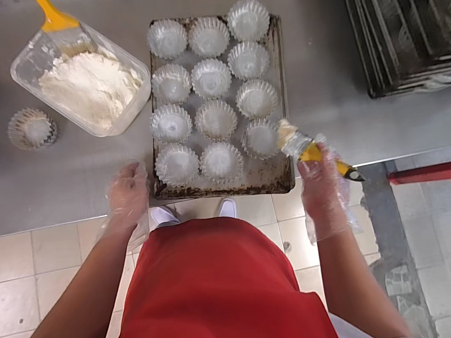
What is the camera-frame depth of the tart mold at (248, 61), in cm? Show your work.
Edge pixels: (227, 61), (269, 61)
True size parallel to the image plane: about 10.5 cm
Size in the image = 269 - 227 = 42 px
Focal length: about 220 px
Depth = focal length * true size / size in the image = 220 * 10.5 / 42 = 55.0 cm
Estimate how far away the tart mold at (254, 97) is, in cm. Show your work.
Edge pixels: (235, 99), (278, 99)
True size parallel to the image plane: about 10.5 cm
Size in the image = 278 - 235 = 43 px
Depth = focal length * true size / size in the image = 220 * 10.5 / 43 = 53.7 cm
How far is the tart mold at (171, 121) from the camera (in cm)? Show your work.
Edge pixels: (150, 124), (192, 124)
True size parallel to the image plane: about 10.3 cm
Size in the image = 192 - 150 = 42 px
Depth = focal length * true size / size in the image = 220 * 10.3 / 42 = 54.0 cm
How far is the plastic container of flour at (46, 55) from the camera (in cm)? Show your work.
Edge pixels: (31, 39), (138, 114)
True size parallel to the image plane: about 30.7 cm
Size in the image = sqrt((138 - 31)^2 + (114 - 39)^2) = 131 px
Depth = focal length * true size / size in the image = 220 * 30.7 / 131 = 51.6 cm
